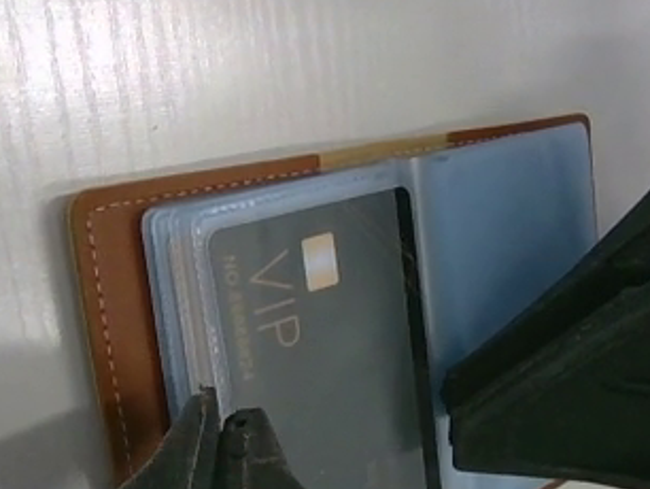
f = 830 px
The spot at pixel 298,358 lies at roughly 6.7 in from the camera.
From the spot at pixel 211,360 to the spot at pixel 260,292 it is 0.7 in.
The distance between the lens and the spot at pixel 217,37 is 6.6 in.
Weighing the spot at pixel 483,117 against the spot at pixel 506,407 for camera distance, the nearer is the spot at pixel 506,407.
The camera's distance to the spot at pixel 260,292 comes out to 6.4 in.
